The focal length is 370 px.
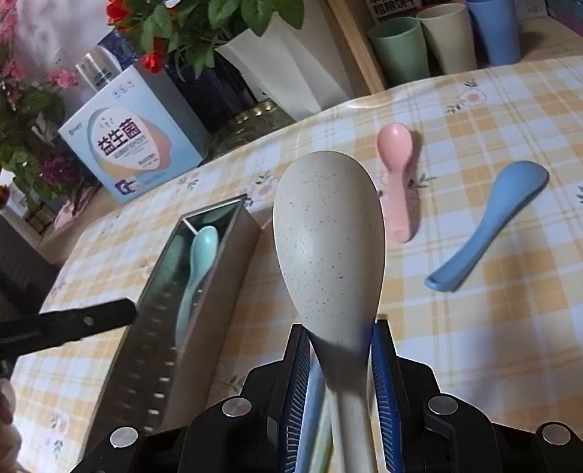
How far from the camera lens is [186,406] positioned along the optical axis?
0.779ft

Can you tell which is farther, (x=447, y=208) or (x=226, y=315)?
(x=226, y=315)

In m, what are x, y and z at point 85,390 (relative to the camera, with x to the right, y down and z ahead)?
(-0.240, 0.170, 0.348)

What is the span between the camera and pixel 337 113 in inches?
18.08

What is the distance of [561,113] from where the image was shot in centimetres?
27.6

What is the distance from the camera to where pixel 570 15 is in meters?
0.399

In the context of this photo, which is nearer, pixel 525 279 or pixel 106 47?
pixel 525 279

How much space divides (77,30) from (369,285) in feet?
3.546

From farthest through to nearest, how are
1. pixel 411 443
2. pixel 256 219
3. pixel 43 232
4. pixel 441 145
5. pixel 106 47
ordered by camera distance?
1. pixel 43 232
2. pixel 106 47
3. pixel 256 219
4. pixel 441 145
5. pixel 411 443

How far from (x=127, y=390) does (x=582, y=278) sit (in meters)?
0.357

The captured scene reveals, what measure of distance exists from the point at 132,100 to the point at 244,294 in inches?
18.85

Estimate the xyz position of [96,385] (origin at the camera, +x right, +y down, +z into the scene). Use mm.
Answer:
(-219, 159, 343)

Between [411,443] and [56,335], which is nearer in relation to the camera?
[411,443]

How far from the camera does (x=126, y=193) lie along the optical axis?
30.32 inches

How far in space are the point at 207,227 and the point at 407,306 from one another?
9.23 inches

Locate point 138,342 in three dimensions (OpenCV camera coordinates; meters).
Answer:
(-0.143, 0.094, 0.310)

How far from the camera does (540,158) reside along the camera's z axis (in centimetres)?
25.4

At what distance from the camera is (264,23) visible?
1.106ft

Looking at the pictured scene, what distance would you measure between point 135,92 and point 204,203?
0.283 meters

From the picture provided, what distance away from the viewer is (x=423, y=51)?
418 millimetres

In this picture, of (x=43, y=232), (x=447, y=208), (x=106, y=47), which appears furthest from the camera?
(x=43, y=232)

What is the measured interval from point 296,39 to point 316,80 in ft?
0.215

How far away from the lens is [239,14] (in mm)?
382
